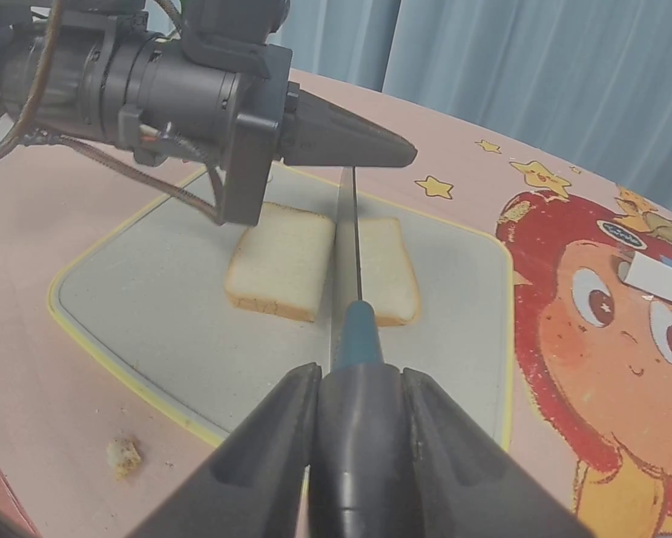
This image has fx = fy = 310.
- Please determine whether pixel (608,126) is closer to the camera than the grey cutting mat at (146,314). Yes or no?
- no
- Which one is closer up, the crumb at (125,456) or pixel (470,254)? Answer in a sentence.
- Of the crumb at (125,456) and pixel (470,254), nearest the camera position is the crumb at (125,456).
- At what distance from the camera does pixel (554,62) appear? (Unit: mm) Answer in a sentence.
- The depth of pixel (554,62) is 591 mm.
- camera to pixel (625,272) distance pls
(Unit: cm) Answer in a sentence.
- From where the picture was taken, pixel (625,272) is about 21.4 cm away.
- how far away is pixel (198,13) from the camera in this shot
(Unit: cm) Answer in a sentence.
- Looking through the camera, pixel (198,13) is about 8.9 cm away.
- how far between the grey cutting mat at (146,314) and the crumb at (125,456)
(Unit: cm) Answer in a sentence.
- The distance of the grey cutting mat at (146,314) from the crumb at (125,456) is about 7.2 cm.
